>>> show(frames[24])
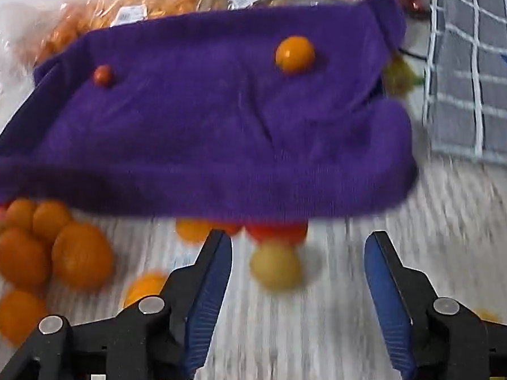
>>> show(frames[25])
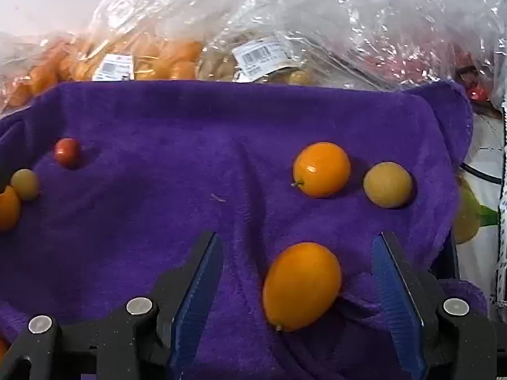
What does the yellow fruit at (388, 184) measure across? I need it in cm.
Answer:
2.9 centimeters
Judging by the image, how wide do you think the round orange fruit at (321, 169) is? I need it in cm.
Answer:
3.4 centimeters
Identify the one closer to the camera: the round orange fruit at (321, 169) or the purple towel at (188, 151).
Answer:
the round orange fruit
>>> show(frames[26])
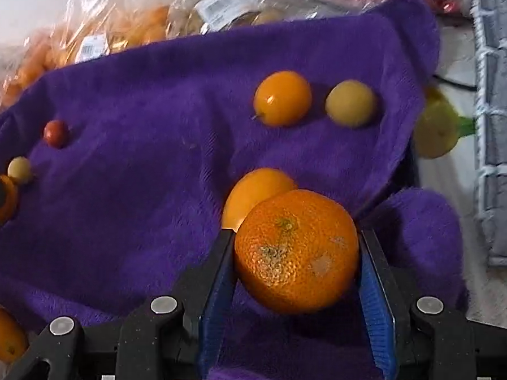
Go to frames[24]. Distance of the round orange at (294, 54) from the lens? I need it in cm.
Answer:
27.8 centimeters
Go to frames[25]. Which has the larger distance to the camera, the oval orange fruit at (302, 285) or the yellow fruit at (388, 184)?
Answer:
the yellow fruit
